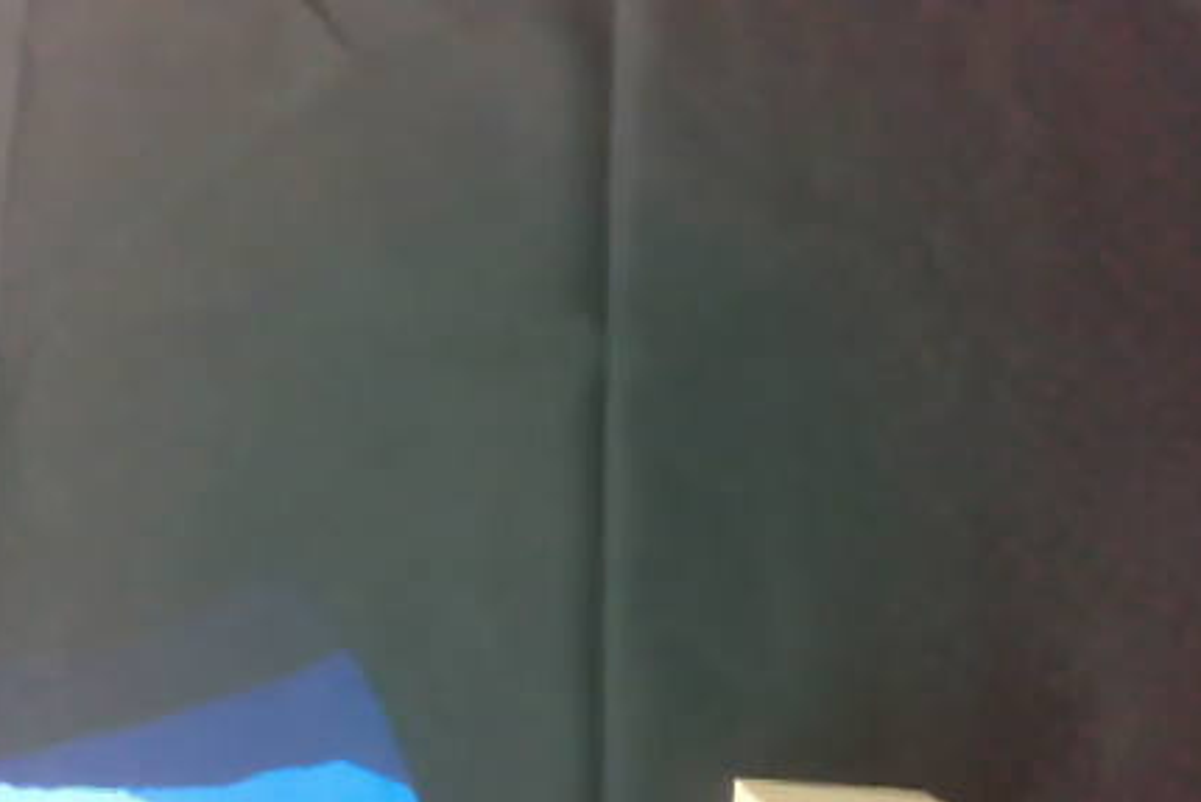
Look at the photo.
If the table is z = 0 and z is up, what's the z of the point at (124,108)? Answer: 0.0 cm
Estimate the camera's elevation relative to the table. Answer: 41.6 cm
